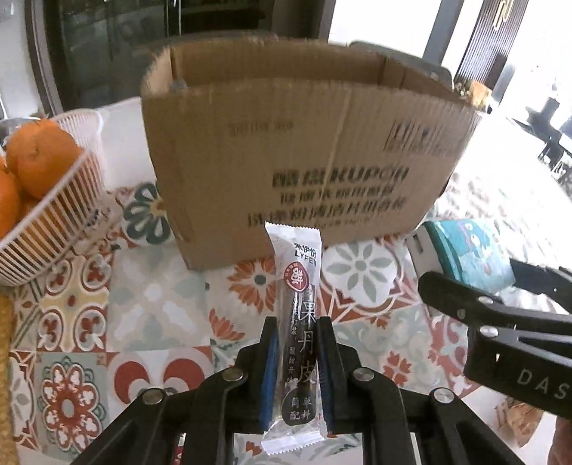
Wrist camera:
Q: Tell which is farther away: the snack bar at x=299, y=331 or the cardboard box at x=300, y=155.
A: cardboard box
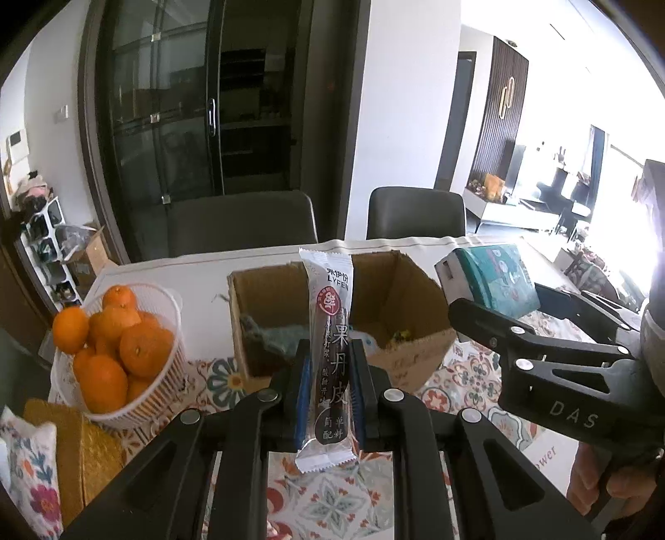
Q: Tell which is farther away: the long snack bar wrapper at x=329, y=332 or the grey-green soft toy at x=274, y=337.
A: grey-green soft toy
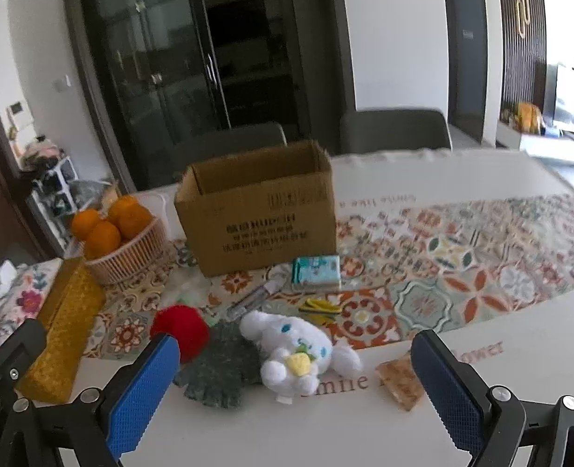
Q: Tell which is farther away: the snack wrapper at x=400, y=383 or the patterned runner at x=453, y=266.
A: patterned runner
